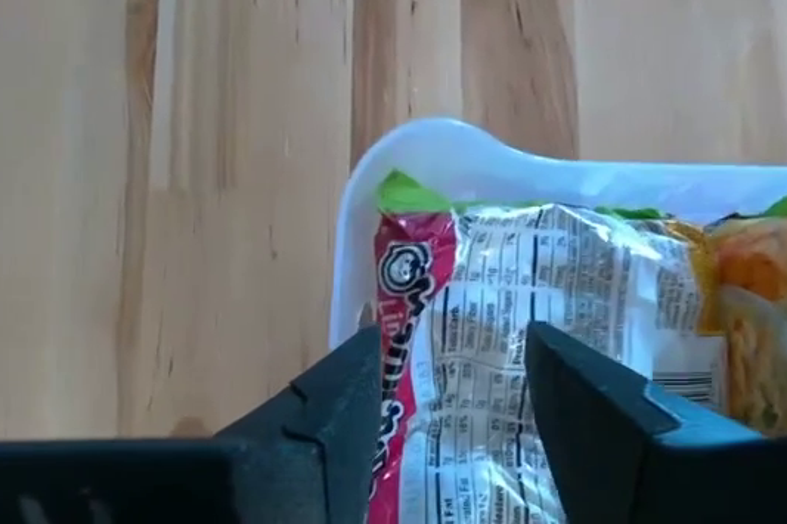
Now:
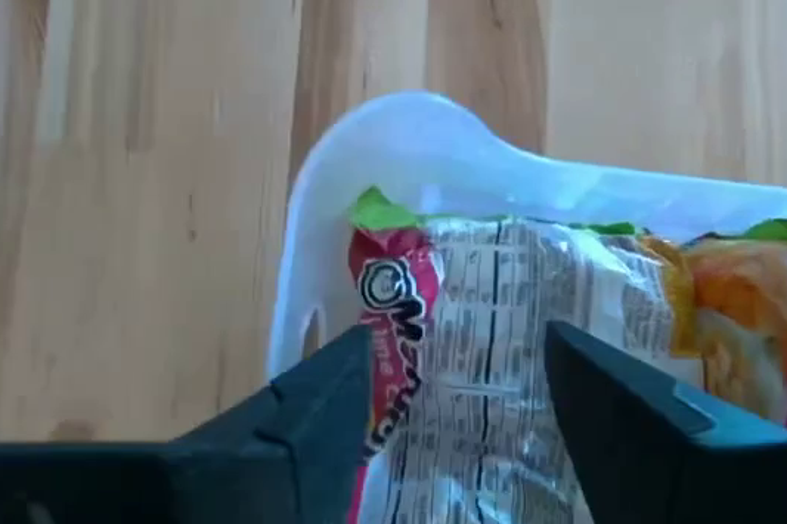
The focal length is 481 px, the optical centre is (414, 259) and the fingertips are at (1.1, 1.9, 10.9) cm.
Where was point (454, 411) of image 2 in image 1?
[490, 391]
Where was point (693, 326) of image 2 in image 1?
[718, 305]
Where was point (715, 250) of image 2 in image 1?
[737, 229]
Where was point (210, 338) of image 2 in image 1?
[293, 340]
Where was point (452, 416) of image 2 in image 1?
[488, 396]
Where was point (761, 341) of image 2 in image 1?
[785, 313]
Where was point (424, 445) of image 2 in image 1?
[458, 427]
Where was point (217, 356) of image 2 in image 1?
[300, 353]
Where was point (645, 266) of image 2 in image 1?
[676, 248]
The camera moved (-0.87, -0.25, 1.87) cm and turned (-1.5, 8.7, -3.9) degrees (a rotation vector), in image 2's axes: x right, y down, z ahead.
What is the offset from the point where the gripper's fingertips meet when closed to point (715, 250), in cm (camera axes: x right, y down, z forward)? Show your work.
In image 1: (737, 229)
Lens distortion: small
Corrected for the turn = (737, 229) rotated by (1.5, -8.7, 3.9) degrees = (642, 237)
Shift in x = 642 - 715 = -73 px
Pixels from centre = 642 - 414 = 228 px
Depth = (focal length · move right - pixels from centre · move ahead) / shift = (481 · (-0.87) - 228 · 1.87) / (-73) = (-418.47 - 426.36) / (-73) = -844.83 / (-73) = 11.6 cm
Right of the camera = (x - centre x) · depth / focal length = (715 - 414) · 11.6 / 481 = 7.3 cm
Down from the camera = (y - centre y) · depth / focal length = (250 - 259) · 11.6 / 481 = -0.2 cm
From the fingertips = (right, down, depth) - fingertips = (7.3, -0.2, 11.6) - (1.1, 1.9, 10.9) = (6.2, -2.1, 0.7) cm
Between the fingers? no
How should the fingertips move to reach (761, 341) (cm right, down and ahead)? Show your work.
In image 1: (785, 313)
Lens distortion: small
Corrected for the turn = (785, 313) rotated by (1.5, -8.7, 3.9) degrees = (676, 316)
Shift in x = 676 - 761 = -85 px
Pixels from centre = 676 - 414 = 262 px
Depth = (focal length · move right - pixels from centre · move ahead) / shift = (481 · (-0.87) - 262 · 1.87) / (-85) = (-418.47 - 489.94) / (-85) = -908.41 / (-85) = 10.7 cm
Right of the camera = (x - centre x) · depth / focal length = (761 - 414) · 10.7 / 481 = 7.7 cm
Down from the camera = (y - centre y) · depth / focal length = (341 - 259) · 10.7 / 481 = 1.8 cm
From the fingertips = (right, down, depth) - fingertips = (7.7, 1.8, 10.7) - (1.1, 1.9, 10.9) = (6.6, -0.1, -0.2) cm
Between the fingers? no
